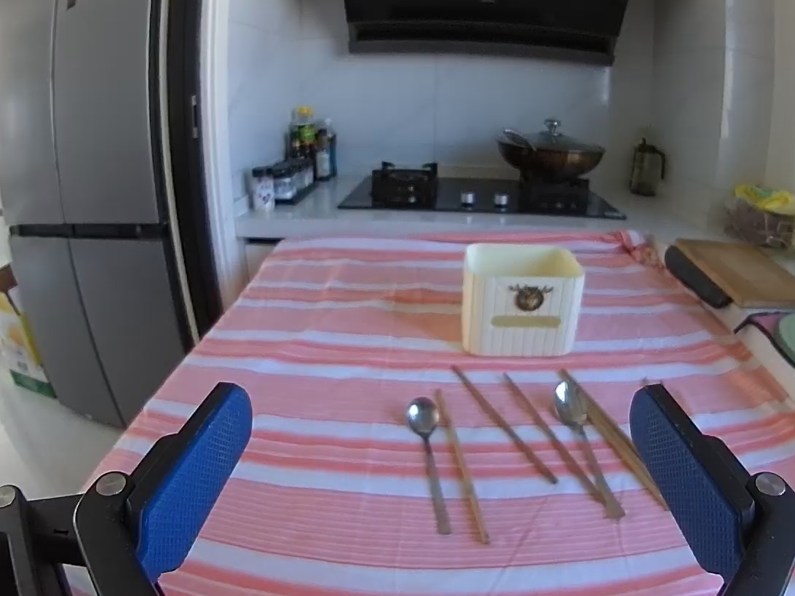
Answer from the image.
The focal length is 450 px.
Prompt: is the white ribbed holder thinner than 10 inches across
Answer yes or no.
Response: yes

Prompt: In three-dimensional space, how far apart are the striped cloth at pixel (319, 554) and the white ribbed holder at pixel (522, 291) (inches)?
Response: 15.7

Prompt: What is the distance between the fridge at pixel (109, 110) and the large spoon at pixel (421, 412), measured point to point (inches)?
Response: 42.3

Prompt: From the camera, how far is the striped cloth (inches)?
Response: 12.2

